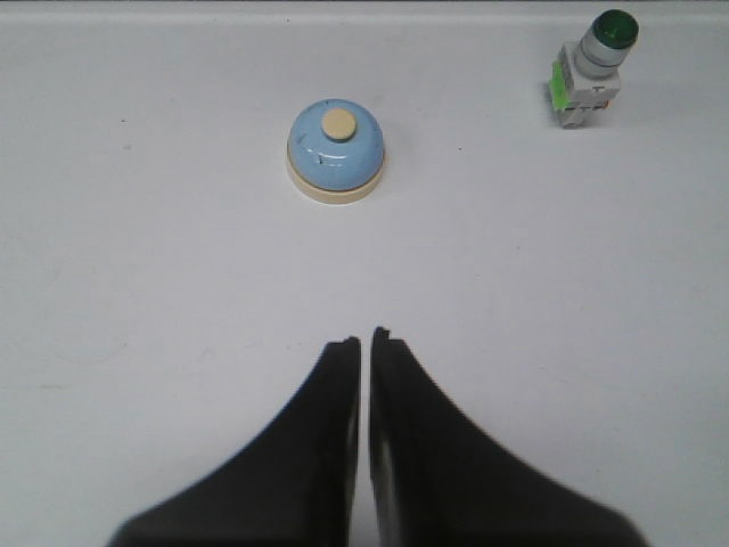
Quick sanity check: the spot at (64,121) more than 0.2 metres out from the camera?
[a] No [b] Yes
[b] Yes
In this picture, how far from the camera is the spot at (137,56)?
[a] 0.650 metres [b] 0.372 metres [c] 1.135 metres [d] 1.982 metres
[b] 0.372 metres
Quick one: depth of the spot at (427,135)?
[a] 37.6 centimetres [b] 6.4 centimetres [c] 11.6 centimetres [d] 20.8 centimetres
[a] 37.6 centimetres
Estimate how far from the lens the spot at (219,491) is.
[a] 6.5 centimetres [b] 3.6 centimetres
[a] 6.5 centimetres
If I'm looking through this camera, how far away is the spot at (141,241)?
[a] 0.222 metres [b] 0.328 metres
[b] 0.328 metres
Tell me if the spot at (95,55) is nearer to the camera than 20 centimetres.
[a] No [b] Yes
[a] No
